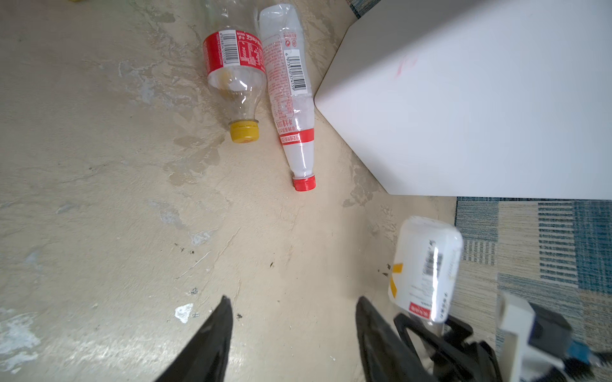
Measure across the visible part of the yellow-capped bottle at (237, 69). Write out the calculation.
True span ≈ 5.6 cm
Edge pixels: (207, 73), (264, 66)
Span in the image = √((264 − 207)² + (73 − 66)²) = 57 px
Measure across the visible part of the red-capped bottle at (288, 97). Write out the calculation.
True span ≈ 5.1 cm
Edge pixels: (270, 100), (312, 94)
Span in the image = √((312 − 270)² + (100 − 94)²) = 42 px
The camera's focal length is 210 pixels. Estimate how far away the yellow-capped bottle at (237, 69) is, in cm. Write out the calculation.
Distance from the camera = focal length × true span ÷ span in the image = 210 × 5.6 ÷ 57 = 20.6 cm
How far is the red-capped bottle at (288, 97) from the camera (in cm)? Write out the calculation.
Distance from the camera = focal length × true span ÷ span in the image = 210 × 5.1 ÷ 42 = 25.5 cm
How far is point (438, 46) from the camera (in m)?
0.196
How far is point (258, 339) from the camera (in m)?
0.260
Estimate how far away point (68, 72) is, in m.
0.174
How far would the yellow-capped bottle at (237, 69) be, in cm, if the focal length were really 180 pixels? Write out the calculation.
Distance from the camera = focal length × true span ÷ span in the image = 180 × 5.6 ÷ 57 = 17.7 cm
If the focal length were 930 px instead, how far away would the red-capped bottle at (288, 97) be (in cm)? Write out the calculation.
Distance from the camera = focal length × true span ÷ span in the image = 930 × 5.1 ÷ 42 = 112.9 cm
